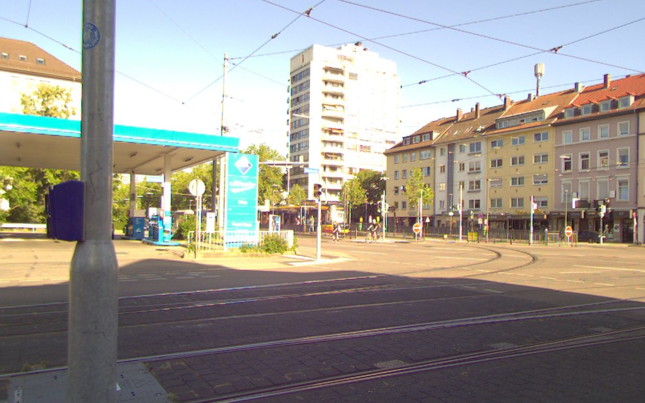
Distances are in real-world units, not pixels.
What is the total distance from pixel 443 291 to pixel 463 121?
7514 centimetres

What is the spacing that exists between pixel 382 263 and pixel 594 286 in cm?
642

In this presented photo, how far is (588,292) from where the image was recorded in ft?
31.8

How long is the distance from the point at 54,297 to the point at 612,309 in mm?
9080

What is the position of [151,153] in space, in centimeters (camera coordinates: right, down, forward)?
(-965, -256, 2758)

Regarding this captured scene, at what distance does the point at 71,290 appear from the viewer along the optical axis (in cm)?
892

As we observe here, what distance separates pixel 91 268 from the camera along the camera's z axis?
45.0 feet

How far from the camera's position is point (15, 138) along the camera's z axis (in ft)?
73.8

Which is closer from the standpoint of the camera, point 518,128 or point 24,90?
point 24,90

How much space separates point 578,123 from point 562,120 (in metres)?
2.15

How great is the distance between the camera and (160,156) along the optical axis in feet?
93.9

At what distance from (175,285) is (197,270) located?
3.58 meters

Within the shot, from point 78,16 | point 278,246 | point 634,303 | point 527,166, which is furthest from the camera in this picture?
point 527,166

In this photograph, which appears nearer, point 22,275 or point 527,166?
point 22,275

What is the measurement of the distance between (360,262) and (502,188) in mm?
59564

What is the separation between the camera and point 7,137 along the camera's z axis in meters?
22.3

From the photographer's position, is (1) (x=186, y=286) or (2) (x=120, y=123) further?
(2) (x=120, y=123)

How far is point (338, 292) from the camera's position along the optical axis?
903 cm

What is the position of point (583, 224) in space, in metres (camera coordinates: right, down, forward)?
(31.80, 2.78, 61.07)

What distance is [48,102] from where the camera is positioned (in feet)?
185

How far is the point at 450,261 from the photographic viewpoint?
17.0 meters

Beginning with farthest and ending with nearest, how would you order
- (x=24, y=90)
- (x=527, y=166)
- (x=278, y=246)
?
(x=527, y=166)
(x=24, y=90)
(x=278, y=246)

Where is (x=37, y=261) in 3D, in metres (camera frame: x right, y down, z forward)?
(-8.58, 1.74, 14.50)
